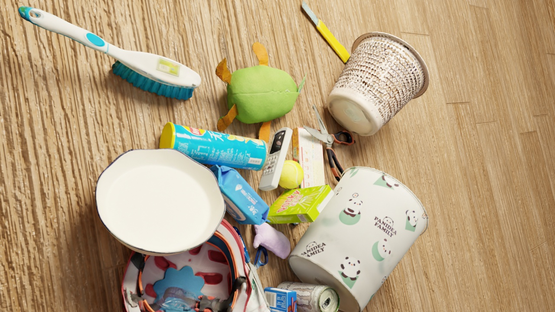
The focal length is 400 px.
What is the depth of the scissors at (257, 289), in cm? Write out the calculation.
Edge pixels: (237, 228), (248, 311)
Physical span across the line of sight ≈ 16.8 cm
Apparent span = √((248 − 237)² + (311 − 228)²) = 84 px
Depth = focal length × physical span / apparent span = 400 × 16.8 / 84 = 80.0 cm
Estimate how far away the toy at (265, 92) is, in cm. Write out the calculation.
Edge pixels: (260, 43), (260, 139)
Physical span across the line of sight ≈ 21.2 cm
Apparent span = 139 − 43 = 96 px
Depth = focal length × physical span / apparent span = 400 × 21.2 / 96 = 88.3 cm
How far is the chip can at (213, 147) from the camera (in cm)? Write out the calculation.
Edge pixels: (160, 138), (265, 158)
Physical span across the line of sight ≈ 21.7 cm
Apparent span = √((265 − 160)² + (158 − 138)²) = 107 px
Depth = focal length × physical span / apparent span = 400 × 21.7 / 107 = 81.1 cm
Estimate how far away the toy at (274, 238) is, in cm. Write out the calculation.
Edge pixels: (255, 233), (290, 247)
Physical span across the line of sight ≈ 8.1 cm
Apparent span = √((290 − 255)² + (247 − 233)²) = 38 px
Depth = focal length × physical span / apparent span = 400 × 8.1 / 38 = 85.3 cm
